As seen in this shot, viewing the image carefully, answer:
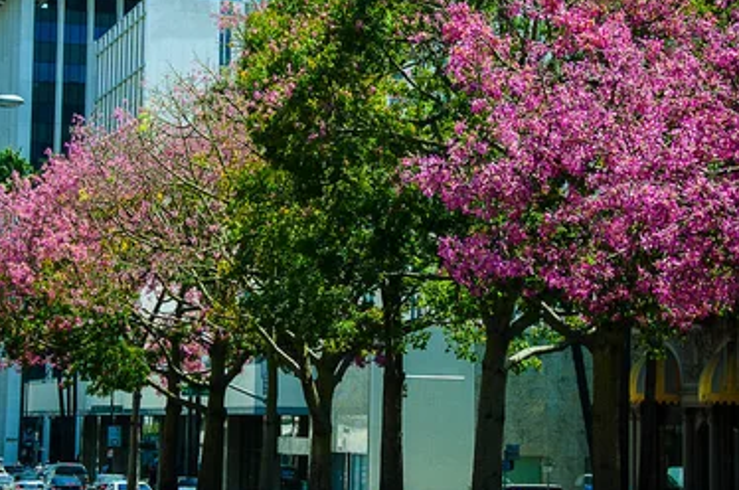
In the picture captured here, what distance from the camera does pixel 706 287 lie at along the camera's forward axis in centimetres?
1797

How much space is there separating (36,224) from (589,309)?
31.2 meters

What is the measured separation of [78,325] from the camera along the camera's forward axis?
46.4 meters

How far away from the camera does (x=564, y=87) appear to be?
832 inches

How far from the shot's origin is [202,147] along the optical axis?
42.6 metres

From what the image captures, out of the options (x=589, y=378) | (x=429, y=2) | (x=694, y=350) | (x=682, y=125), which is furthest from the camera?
(x=589, y=378)

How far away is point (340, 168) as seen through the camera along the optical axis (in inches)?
1143

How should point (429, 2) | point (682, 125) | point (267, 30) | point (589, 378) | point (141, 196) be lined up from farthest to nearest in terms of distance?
point (589, 378) > point (141, 196) > point (267, 30) > point (429, 2) > point (682, 125)

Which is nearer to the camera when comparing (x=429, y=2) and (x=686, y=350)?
(x=429, y=2)

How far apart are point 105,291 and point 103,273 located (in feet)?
1.64

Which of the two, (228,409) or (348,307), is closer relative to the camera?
(348,307)

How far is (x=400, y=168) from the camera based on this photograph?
2736 centimetres

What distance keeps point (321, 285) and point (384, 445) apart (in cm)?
737

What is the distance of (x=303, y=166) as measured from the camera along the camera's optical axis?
29.5 metres

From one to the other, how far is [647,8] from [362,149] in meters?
6.29

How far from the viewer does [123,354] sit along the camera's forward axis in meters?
45.8

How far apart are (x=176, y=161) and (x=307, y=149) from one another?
45.2 feet

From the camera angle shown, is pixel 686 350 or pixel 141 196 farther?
pixel 686 350

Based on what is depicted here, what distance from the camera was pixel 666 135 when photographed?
66.7ft

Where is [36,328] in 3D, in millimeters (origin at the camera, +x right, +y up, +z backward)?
(-10388, -2617, -49661)

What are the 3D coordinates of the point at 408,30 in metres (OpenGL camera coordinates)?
(0.69, 3.86, -28.46)

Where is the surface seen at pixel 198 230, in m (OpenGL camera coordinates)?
(-4.45, 0.39, -41.38)

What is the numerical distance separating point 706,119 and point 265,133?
543 inches
